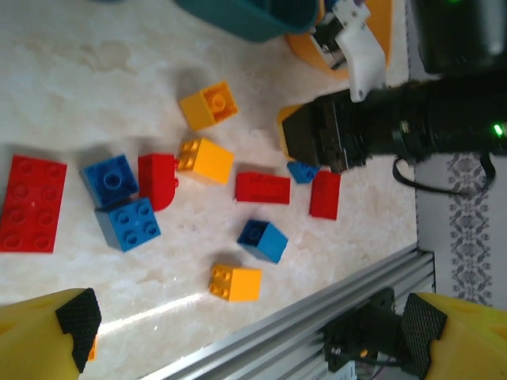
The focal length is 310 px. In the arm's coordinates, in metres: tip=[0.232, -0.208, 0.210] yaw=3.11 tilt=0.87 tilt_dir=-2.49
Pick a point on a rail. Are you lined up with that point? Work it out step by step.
Rail: pixel (301, 324)
Spot straight below the gripper: (79, 245)
Error right in the picture ≈ 0.269 m
Error up in the picture ≈ -0.125 m
Picture right, in the arm's axes = (cos(yaw), sin(yaw)) = (cos(3.11), sin(3.11)) = (-1.000, 0.032)
Picture up, in the arm's axes = (-sin(yaw), cos(yaw)) = (-0.032, -1.000)
Move = error right · picture right + error up · picture up = 0.269 · (-1.000, 0.032) + (-0.125) · (-0.032, -1.000) = (-0.265, 0.134) m
New position = tip + move = (0.232, -0.208) + (-0.265, 0.134) = (-0.033, -0.074) m
Length of the move = √((-0.265)² + 0.134²) = 0.297 m
Lined up (within 0.02 m)? 0.297 ≥ 0.02, so no
